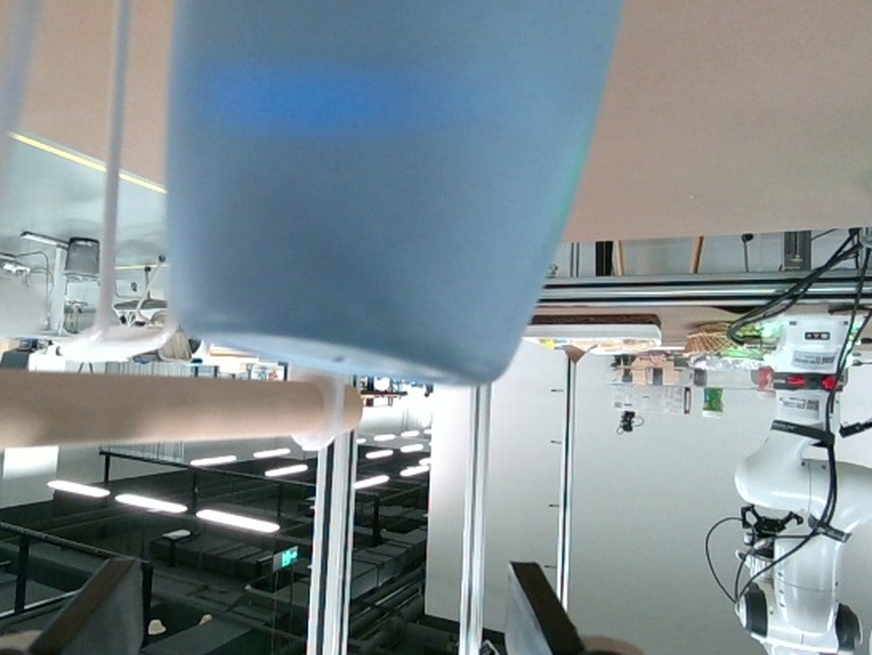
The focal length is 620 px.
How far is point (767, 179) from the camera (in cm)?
46.9
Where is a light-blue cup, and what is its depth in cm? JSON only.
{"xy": [385, 155], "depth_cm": 9.6}
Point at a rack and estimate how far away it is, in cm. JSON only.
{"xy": [90, 403], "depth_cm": 12.1}
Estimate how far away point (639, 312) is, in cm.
126.4
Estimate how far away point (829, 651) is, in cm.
116.3
